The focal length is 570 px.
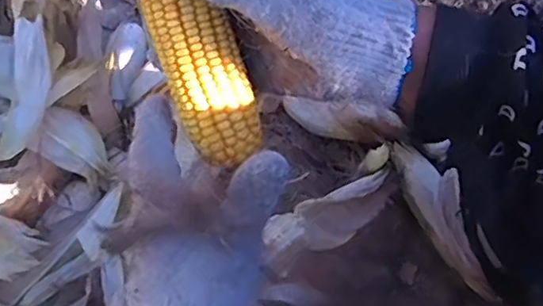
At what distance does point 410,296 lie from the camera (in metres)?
0.80

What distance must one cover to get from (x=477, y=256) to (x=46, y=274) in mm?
557

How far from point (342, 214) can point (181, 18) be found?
348 mm

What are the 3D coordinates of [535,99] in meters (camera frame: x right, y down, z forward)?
(0.151, -0.031, 0.315)

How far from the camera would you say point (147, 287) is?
33.5cm

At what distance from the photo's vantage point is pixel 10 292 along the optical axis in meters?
0.75

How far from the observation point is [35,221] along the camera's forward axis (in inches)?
30.92

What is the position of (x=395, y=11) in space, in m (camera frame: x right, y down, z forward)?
(0.072, -0.082, 0.320)

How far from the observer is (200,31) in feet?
1.16

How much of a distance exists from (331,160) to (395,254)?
16.4cm

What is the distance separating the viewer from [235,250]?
330 millimetres

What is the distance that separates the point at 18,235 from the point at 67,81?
201mm

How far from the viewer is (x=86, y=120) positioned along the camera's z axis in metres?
0.79

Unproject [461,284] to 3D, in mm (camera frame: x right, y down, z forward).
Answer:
(268, 181, 803)

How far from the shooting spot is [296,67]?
0.34 meters

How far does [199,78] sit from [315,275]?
1.629 feet

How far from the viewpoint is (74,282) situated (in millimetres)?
766

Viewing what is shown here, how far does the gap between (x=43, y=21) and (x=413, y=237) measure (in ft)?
1.91
